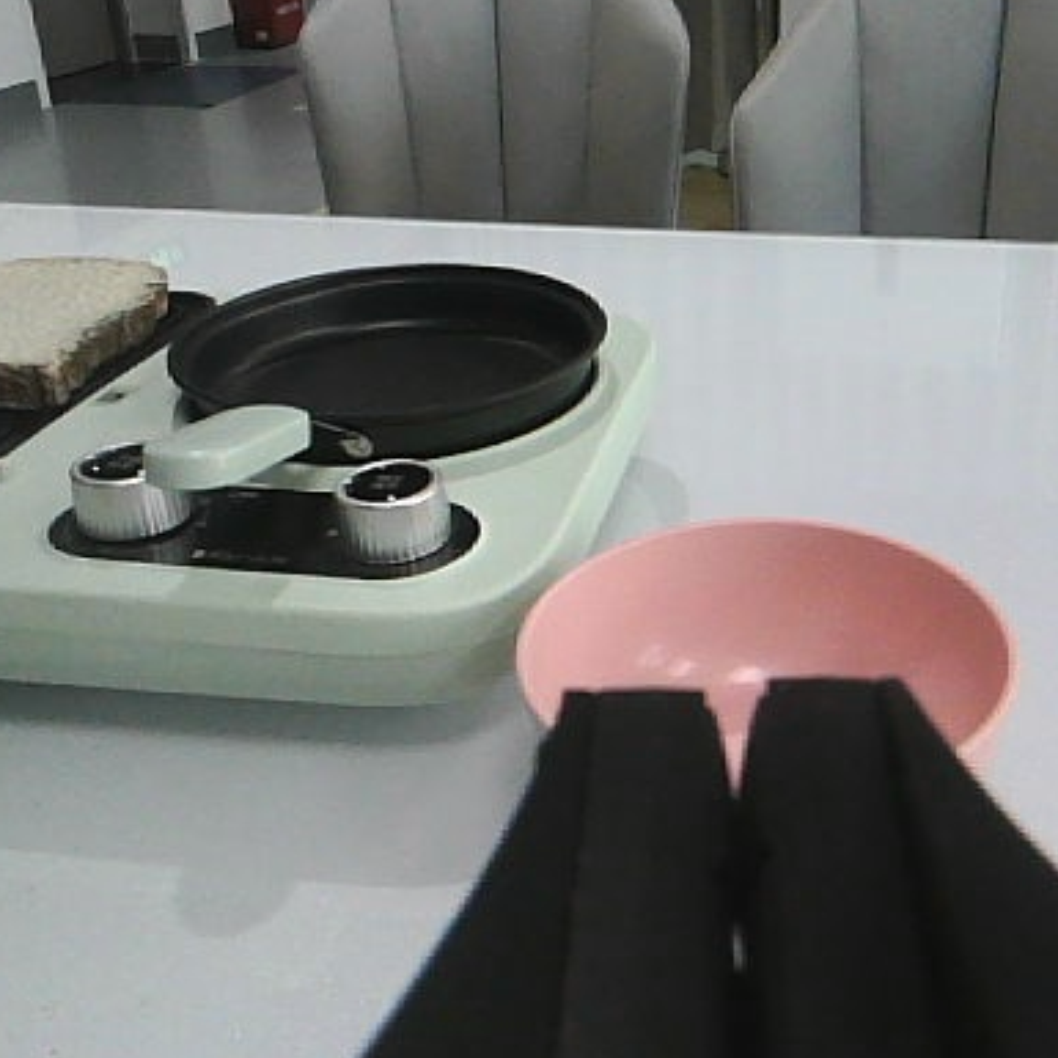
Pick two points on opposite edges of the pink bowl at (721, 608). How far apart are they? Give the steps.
Actual span ≈ 13.1 cm
Edges: (518, 647), (1012, 647)
Apparent span = 1012 - 518 = 494 px
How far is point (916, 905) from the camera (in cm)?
8.8
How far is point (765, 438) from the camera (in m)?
0.614
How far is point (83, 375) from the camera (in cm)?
53.0
